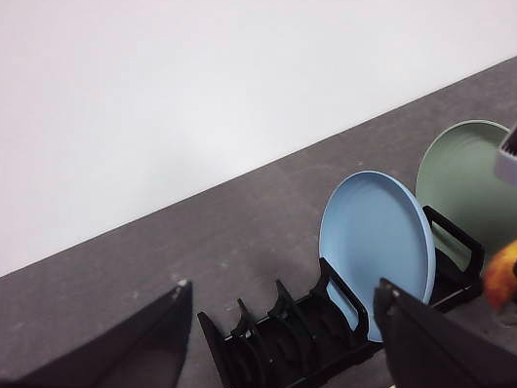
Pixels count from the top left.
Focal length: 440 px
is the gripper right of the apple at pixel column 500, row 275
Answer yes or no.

No

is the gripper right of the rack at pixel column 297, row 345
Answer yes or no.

No

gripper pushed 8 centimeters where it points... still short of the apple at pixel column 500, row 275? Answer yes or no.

Yes

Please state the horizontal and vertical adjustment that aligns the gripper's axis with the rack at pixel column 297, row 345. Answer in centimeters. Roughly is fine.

2 centimeters right / 28 centimeters down.

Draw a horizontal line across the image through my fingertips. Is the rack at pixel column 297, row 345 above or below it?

Below.

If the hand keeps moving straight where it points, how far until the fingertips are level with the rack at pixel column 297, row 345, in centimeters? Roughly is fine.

Approx. 34 centimeters.

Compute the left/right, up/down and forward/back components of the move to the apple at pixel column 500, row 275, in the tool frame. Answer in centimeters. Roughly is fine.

16 centimeters right / 9 centimeters down / 17 centimeters forward.

